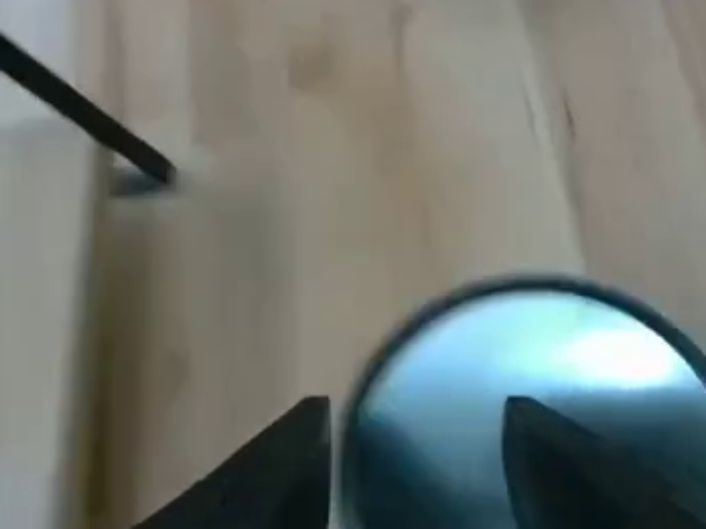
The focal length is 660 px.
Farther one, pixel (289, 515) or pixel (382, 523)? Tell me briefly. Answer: I'd go with pixel (382, 523).
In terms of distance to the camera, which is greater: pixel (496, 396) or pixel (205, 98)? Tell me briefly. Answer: Pixel (205, 98) is farther.
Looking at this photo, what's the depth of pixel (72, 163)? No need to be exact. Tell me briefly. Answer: I'd say 0.23 m.
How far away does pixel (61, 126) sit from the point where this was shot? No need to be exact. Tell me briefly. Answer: It's 0.23 m away.
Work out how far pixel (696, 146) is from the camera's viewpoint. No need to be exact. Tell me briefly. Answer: Roughly 0.21 m.
